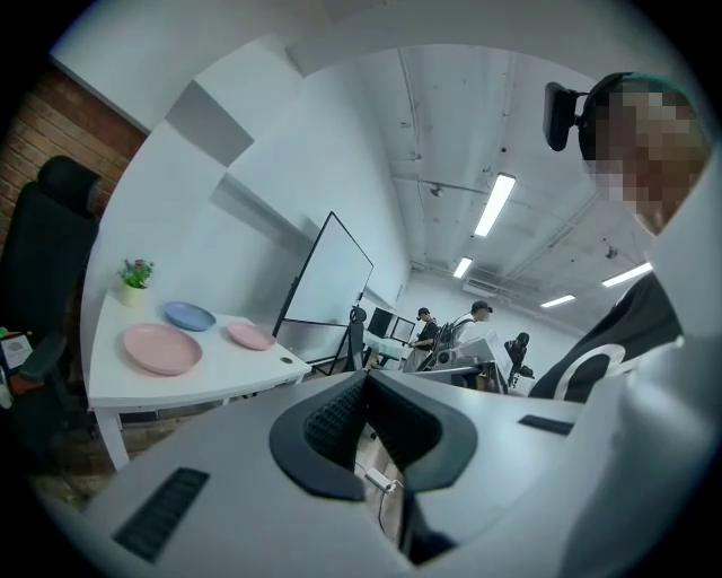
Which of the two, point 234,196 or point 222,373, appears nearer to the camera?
point 222,373

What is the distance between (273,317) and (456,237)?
3757mm

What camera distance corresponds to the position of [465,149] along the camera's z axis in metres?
1.548

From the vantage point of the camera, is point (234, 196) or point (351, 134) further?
point (351, 134)

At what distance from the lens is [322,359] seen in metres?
2.422

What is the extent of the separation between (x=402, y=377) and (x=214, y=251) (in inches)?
49.03

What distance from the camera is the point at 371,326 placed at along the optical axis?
119.62 inches

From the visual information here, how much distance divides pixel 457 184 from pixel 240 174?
263.1 cm

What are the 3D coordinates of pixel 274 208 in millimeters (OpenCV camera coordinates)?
(-591, -524, 985)

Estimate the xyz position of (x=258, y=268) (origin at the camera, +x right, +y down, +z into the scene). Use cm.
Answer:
(-80.8, -15.1, 117.6)

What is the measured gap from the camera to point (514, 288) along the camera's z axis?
4.081 metres

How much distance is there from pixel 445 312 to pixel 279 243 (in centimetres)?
492.5

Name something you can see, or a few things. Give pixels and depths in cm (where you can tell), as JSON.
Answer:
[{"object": "whiteboard", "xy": [327, 271], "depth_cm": 147.7}, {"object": "small pink plate", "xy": [249, 335], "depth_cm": 76.6}, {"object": "large pink plate", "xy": [161, 347]}, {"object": "blue plate", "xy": [188, 315]}]

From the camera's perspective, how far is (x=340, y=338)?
280.3cm

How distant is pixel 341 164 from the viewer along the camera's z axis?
1.363 metres

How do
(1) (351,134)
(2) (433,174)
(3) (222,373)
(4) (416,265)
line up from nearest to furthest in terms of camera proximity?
(3) (222,373)
(1) (351,134)
(2) (433,174)
(4) (416,265)

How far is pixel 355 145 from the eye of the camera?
142.5cm

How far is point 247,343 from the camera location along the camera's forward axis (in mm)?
651
